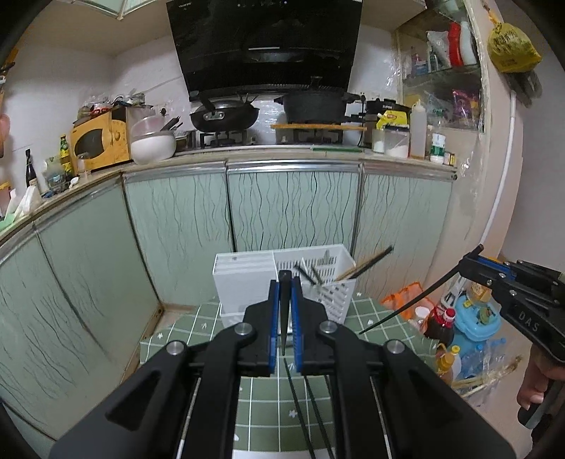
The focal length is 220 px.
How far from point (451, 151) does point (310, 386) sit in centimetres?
95.2

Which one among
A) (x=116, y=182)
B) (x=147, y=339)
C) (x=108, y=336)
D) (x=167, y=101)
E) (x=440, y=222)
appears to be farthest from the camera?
(x=167, y=101)

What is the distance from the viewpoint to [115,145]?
0.761 m

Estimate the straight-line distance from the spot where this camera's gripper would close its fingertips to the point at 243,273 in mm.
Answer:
221

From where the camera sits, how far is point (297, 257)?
0.409 meters

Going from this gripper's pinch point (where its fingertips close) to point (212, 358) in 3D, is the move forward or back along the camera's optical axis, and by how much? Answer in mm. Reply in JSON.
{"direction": "back", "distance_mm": 72}

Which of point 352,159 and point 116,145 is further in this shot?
point 116,145

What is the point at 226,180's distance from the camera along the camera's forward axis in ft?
2.280

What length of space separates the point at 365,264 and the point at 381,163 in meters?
0.474

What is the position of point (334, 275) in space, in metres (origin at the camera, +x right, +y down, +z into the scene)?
(0.108, 0.086, 0.439)

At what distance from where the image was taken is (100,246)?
0.569 meters

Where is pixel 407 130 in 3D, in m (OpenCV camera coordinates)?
(0.470, -0.389, 0.648)

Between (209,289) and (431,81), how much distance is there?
1.501 meters

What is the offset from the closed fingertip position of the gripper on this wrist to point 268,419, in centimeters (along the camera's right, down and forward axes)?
(-2.2, 27.2, 13.3)

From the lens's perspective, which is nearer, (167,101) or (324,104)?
(324,104)

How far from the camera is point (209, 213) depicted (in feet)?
2.452

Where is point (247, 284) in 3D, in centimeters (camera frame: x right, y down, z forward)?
(-5.7, 8.2, 35.0)

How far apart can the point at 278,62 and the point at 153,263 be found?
3.762 feet

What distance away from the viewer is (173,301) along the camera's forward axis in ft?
3.143

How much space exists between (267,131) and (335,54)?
23.25 inches

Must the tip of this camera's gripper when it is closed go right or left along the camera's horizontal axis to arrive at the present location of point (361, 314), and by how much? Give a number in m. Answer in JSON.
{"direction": "right", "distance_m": 0.193}

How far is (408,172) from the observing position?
66.1cm

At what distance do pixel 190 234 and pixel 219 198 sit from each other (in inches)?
7.69

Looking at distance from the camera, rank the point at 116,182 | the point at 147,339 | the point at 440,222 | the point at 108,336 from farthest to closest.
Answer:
the point at 440,222 > the point at 116,182 > the point at 108,336 > the point at 147,339

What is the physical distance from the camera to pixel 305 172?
0.685m

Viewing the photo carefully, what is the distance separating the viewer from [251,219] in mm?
760
